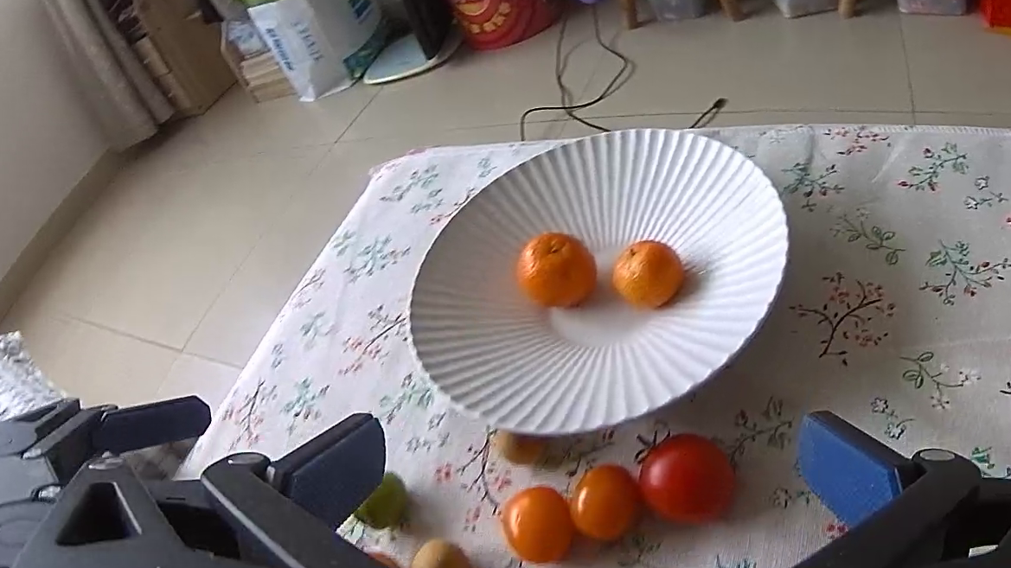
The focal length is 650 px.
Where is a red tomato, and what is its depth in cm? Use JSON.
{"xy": [685, 475], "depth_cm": 24.9}
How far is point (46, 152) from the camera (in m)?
1.584
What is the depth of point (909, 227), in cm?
33.2
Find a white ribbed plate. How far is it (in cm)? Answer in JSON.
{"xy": [532, 369], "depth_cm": 31.9}
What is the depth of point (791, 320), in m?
0.314
